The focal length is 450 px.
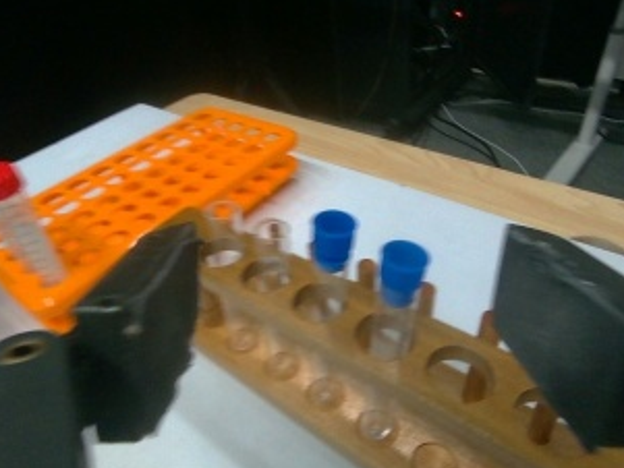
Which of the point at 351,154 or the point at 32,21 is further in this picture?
the point at 32,21

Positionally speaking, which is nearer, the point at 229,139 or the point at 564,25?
the point at 229,139

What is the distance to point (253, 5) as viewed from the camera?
1494 mm

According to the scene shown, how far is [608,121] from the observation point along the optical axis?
1611 mm

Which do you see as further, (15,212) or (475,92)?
(475,92)

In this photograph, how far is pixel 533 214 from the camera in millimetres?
379

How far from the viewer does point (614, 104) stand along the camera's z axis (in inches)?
68.70

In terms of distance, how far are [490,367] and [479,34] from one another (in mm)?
2020

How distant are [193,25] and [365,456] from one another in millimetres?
1536

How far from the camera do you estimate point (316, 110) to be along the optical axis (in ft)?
5.636

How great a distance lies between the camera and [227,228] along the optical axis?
20.1 centimetres

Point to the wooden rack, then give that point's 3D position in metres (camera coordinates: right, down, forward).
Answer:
(444,396), at (0.044, 0.054, 0.150)

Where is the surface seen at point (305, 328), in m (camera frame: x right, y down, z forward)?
(-0.003, 0.037, 0.176)

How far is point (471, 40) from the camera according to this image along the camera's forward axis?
187.6 cm

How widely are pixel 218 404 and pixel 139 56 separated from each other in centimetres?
128.5

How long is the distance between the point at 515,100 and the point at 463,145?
0.230m

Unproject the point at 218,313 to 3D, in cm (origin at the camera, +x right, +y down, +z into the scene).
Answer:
(-5.6, 4.8, 26.9)

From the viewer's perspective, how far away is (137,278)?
72 millimetres
